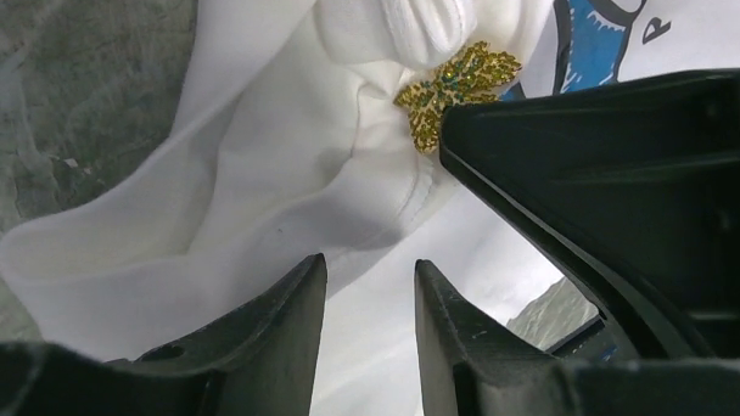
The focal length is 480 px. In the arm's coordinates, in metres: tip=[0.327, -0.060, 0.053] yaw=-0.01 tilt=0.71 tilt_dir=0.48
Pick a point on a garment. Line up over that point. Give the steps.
Garment: at (287, 162)
Where the gripper would land: (312, 215)
Offset right in the image ~ -0.005 m
Offset up in the image ~ 0.021 m
Image right, in the arm's axes = (cos(yaw), sin(yaw)) = (cos(-0.01), sin(-0.01)) = (1.000, -0.010)
Image up, in the arm's axes = (-sin(yaw), cos(yaw)) = (0.010, 1.000)
Move = offset right * image right + offset up * image up = -0.005 * (1.000, -0.010) + 0.021 * (0.010, 1.000) = (-0.005, 0.021) m
Goal = tip + move = (0.327, -0.060) + (-0.005, 0.021) = (0.322, -0.039) m
Distance to move = sqrt((-0.005)**2 + 0.021**2) = 0.022 m
Lined up already (within 0.02 m)? 0.022 >= 0.02, so no
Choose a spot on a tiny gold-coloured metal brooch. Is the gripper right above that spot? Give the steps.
Tiny gold-coloured metal brooch: at (469, 79)
Where the gripper would land: (312, 215)
Offset right in the image ~ 0.049 m
Offset up in the image ~ 0.046 m
Image right, in the arm's axes = (cos(yaw), sin(yaw)) = (cos(-0.01), sin(-0.01)) = (1.000, -0.010)
Image up, in the arm's axes = (-sin(yaw), cos(yaw)) = (0.010, 1.000)
Move = offset right * image right + offset up * image up = 0.049 * (1.000, -0.010) + 0.046 * (0.010, 1.000) = (0.049, 0.046) m
Goal = tip + move = (0.327, -0.060) + (0.049, 0.046) = (0.376, -0.014) m
Distance to move = sqrt(0.049**2 + 0.046**2) = 0.067 m
Lined up (within 0.02 m)? 0.067 >= 0.02, so no
